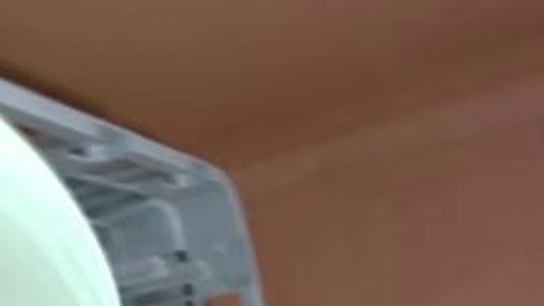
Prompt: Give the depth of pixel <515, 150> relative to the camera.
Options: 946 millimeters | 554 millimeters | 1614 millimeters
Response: 554 millimeters

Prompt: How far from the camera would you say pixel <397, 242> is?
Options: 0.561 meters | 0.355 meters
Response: 0.561 meters

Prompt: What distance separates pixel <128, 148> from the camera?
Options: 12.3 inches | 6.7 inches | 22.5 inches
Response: 12.3 inches

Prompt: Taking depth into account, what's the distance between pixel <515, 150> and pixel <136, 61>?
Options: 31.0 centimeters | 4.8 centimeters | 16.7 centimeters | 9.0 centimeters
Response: 31.0 centimeters

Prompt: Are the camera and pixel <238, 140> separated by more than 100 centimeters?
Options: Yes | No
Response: No

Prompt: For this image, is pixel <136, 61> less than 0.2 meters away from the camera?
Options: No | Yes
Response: No

